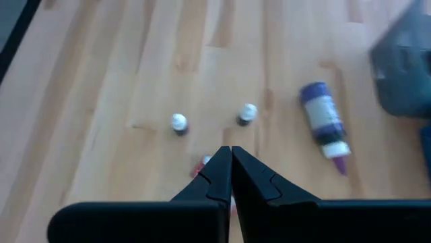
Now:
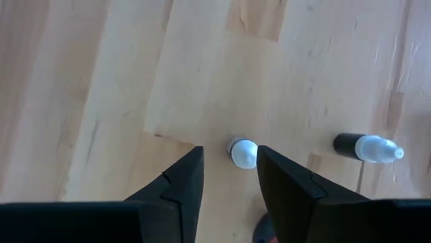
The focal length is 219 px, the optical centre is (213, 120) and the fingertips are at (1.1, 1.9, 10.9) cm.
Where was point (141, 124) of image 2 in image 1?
[125, 122]
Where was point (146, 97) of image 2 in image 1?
[127, 108]
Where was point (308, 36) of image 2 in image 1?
[214, 69]
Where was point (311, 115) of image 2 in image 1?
[221, 107]
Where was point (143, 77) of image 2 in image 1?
[126, 98]
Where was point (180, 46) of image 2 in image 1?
[145, 81]
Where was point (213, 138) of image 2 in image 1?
[166, 124]
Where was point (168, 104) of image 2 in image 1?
[140, 110]
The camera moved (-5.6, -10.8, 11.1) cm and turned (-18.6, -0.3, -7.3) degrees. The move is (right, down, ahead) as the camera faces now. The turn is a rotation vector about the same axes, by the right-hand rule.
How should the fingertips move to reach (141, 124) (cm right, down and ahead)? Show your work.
In image 1: (125, 122)
Lens distortion: small
With the camera's turn undone = (125, 122) rotated by (18.6, 0.3, 7.3) degrees = (126, 37)
Parallax in y = 37 - 124 = -87 px
Pixels from centre = 37 - 120 = -83 px
Depth = (focal length * move down - pixels from centre * move ahead) / parallax = (219 * (-10.8) - (-83) * 11.1) / (-87) = (-2365.2 - (-921.3)) / (-87) = -1443.9 / (-87) = 16.6 cm
Right of the camera = (x - centre x) * depth / focal length = (141 - 213) * 16.6 / 219 = -5.5 cm
Down from the camera = (y - centre y) * depth / focal length = (124 - 120) * 16.6 / 219 = 0.3 cm
Offset = (right, down, depth) - fingertips = (-5.5, 0.3, 16.6) - (1.1, 1.9, 10.9) = (-6.6, -1.6, 5.7) cm
Between the fingers? no
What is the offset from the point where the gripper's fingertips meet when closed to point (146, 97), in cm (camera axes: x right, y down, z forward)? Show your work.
In image 1: (127, 108)
Lens distortion: small
With the camera's turn undone = (127, 108) rotated by (18.6, 0.3, 7.3) degrees = (128, 21)
Parallax in y = 21 - 97 = -76 px
Pixels from centre = 21 - 120 = -99 px
Depth = (focal length * move down - pixels from centre * move ahead) / parallax = (219 * (-10.8) - (-99) * 11.1) / (-76) = (-2365.2 - (-1098.9)) / (-76) = -1266.3 / (-76) = 16.7 cm
Right of the camera = (x - centre x) * depth / focal length = (146 - 213) * 16.7 / 219 = -5.1 cm
Down from the camera = (y - centre y) * depth / focal length = (97 - 120) * 16.7 / 219 = -1.8 cm
Offset = (right, down, depth) - fingertips = (-5.1, -1.8, 16.7) - (1.1, 1.9, 10.9) = (-6.2, -3.7, 5.8) cm
Between the fingers? no
